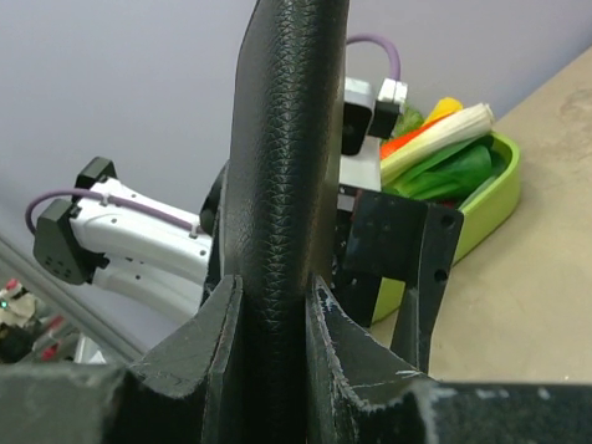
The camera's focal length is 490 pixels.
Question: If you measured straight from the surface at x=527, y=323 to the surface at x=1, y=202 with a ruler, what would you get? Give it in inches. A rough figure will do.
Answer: From the surface at x=527, y=323 to the surface at x=1, y=202 it is 29 in.

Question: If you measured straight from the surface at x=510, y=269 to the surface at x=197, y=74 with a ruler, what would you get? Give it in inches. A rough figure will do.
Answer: From the surface at x=510, y=269 to the surface at x=197, y=74 it is 20 in.

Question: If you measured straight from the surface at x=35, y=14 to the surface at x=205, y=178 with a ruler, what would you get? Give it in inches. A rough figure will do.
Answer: From the surface at x=35, y=14 to the surface at x=205, y=178 it is 13 in.

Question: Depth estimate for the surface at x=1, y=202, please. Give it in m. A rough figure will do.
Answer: The surface at x=1, y=202 appears at a camera distance of 0.71 m.

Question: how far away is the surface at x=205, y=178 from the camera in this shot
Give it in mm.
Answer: Measured from the camera, the surface at x=205, y=178 is 777 mm away.

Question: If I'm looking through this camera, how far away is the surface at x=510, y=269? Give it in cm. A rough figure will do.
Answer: The z-distance from the camera to the surface at x=510, y=269 is 62 cm.

